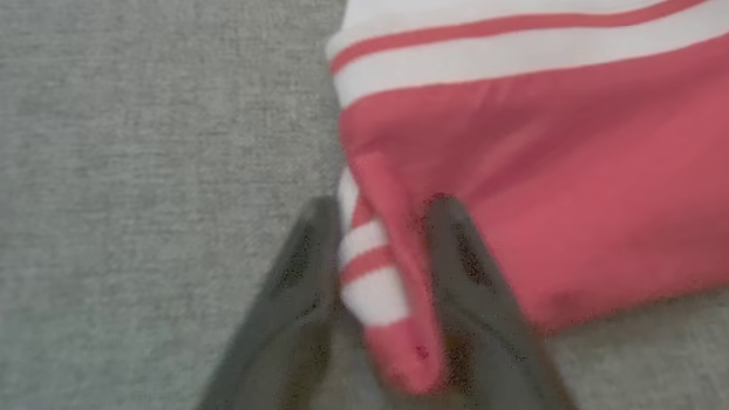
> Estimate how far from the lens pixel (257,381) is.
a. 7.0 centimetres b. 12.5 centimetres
a.
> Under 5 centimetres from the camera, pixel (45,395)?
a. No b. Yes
a.
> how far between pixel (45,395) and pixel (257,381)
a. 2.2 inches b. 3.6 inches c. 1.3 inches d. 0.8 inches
c.
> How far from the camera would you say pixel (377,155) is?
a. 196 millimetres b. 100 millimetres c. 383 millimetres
b.
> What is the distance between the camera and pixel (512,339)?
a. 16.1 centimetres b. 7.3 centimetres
b.
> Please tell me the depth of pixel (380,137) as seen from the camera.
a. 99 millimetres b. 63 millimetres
a.
